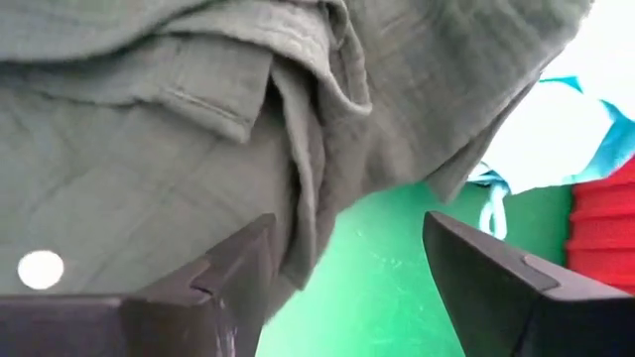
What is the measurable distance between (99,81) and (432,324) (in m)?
0.255

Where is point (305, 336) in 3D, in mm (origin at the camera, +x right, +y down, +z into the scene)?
(-8, 97, 198)

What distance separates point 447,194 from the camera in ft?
0.558

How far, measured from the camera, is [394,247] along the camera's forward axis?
0.241 metres

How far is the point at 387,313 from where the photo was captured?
22.7 centimetres

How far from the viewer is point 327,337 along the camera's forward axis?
20.4 cm

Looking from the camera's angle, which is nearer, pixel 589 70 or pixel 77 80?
pixel 77 80

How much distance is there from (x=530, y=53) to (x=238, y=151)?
12.2 cm

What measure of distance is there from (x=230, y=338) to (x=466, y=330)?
59 millimetres

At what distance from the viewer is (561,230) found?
0.307 meters

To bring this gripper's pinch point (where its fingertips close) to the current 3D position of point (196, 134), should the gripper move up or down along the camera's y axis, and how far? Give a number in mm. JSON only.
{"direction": "up", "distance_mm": 34}

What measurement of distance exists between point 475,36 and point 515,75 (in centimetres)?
2.4

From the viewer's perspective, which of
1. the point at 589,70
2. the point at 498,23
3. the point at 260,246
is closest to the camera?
the point at 260,246

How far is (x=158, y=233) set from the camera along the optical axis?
0.344ft

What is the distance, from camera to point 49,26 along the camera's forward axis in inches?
3.98

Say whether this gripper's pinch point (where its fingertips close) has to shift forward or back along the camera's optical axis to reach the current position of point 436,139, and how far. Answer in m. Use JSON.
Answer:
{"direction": "forward", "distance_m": 0.047}

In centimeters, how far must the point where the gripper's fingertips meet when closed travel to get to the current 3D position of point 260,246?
3.5

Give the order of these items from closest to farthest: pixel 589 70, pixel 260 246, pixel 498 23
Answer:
pixel 260 246 < pixel 498 23 < pixel 589 70

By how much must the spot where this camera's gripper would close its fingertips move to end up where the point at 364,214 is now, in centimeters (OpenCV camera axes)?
(2.3, 0.7, 12.5)

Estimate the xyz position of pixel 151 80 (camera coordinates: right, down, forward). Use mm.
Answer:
(-56, -33, 106)

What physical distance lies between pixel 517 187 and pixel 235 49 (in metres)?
0.185

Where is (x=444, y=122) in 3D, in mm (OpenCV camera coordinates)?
(60, -27, 152)

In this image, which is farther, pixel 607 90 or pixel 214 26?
pixel 607 90

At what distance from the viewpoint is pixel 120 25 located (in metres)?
0.101

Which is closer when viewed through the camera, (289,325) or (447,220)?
(447,220)

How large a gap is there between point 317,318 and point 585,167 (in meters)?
0.220

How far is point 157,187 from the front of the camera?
10.7cm
